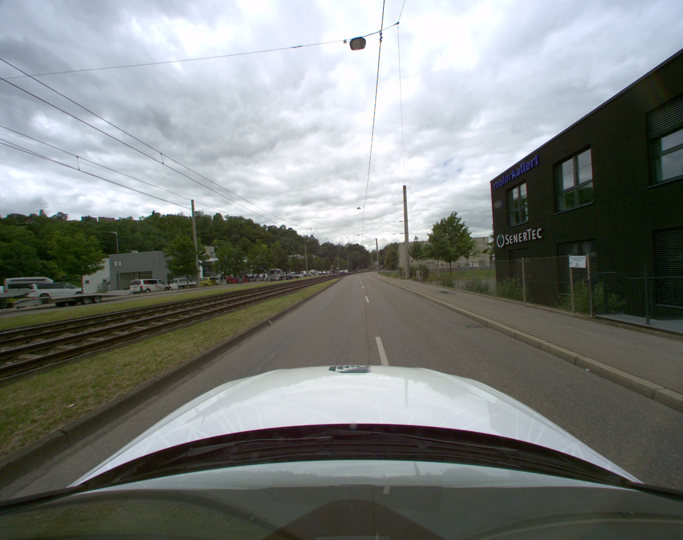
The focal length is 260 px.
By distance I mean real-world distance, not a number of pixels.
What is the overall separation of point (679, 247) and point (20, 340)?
2087 centimetres

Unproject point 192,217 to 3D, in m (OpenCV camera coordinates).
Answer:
(-22.57, -7.36, 37.50)

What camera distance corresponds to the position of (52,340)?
271 inches

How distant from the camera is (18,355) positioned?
17.7 feet

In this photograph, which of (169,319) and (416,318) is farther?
(169,319)

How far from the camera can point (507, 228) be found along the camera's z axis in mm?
16469

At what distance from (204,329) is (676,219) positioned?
46.0 ft

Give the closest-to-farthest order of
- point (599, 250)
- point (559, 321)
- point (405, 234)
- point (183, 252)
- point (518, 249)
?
point (559, 321) → point (599, 250) → point (518, 249) → point (405, 234) → point (183, 252)

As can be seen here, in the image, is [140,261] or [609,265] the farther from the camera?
[140,261]

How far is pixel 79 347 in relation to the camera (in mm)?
5290

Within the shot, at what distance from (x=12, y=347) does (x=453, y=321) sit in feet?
37.4

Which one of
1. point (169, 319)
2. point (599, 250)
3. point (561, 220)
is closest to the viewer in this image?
point (169, 319)

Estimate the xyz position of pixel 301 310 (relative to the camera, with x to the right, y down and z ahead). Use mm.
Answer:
(-1707, 1588, 9770)

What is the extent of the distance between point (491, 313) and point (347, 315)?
4433 mm

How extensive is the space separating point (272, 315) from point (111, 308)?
31.4 ft

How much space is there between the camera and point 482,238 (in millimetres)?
60181

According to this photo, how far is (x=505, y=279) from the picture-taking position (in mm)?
11539

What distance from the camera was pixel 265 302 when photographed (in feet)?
39.9

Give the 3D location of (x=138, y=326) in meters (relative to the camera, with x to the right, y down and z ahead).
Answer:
(-6.76, 1.86, 8.30)

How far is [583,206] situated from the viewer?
10.8 metres

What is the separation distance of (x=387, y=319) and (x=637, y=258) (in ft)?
29.8

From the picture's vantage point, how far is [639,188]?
28.5 ft
